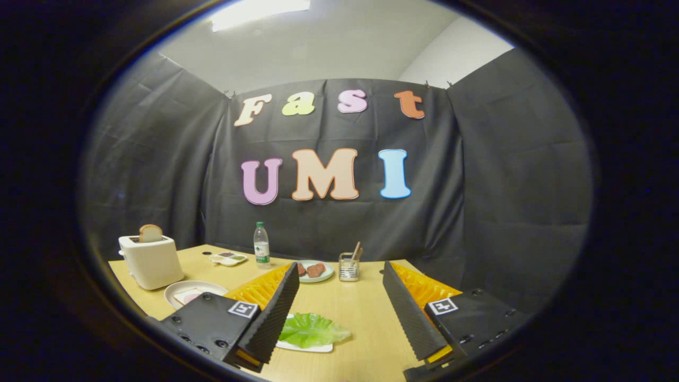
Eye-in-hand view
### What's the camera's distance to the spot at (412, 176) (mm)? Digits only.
953

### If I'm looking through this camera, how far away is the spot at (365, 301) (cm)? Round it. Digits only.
44

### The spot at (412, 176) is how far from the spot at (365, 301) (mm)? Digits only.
788

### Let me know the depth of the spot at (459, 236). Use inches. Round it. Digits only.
33

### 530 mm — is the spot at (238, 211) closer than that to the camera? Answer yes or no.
No.

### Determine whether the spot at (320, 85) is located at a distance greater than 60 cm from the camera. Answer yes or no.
Yes.

